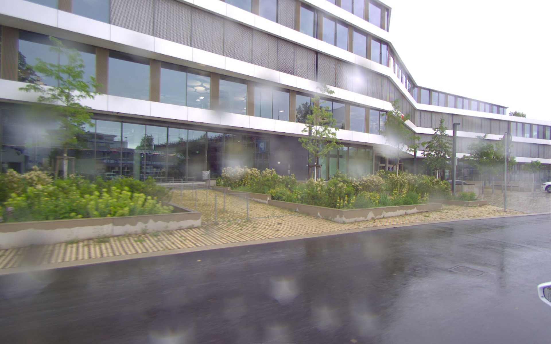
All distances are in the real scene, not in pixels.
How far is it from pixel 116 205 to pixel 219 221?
2.55m

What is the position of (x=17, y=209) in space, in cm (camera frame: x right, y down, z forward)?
(-678, 89, 738)

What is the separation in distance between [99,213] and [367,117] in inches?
1287

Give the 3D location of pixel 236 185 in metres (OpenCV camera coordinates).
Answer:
(-2.26, 0.58, 15.47)

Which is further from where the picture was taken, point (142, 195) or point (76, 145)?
point (76, 145)

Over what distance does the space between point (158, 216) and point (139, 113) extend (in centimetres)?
1638

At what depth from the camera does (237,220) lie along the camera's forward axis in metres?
7.95

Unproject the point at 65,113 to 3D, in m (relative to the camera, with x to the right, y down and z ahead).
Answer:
(-8.64, -2.39, 11.49)

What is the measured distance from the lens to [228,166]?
16576 millimetres

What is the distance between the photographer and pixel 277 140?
94.5ft

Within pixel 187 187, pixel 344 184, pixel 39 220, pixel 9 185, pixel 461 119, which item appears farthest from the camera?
pixel 461 119

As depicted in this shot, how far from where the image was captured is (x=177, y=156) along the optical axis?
119 ft

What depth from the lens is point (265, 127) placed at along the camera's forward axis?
26196 millimetres

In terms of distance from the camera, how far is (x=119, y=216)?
629 cm

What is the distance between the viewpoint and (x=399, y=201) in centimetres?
1088

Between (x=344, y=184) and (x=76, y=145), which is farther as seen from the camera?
(x=76, y=145)

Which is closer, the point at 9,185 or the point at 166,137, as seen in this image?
the point at 9,185

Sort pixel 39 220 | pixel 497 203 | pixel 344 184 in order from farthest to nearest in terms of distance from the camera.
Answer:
1. pixel 497 203
2. pixel 344 184
3. pixel 39 220

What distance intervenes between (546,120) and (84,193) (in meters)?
90.3

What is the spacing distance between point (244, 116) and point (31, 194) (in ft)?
60.2

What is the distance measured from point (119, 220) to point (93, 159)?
659 inches

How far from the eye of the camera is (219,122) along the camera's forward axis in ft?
78.3

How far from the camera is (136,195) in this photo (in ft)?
24.8
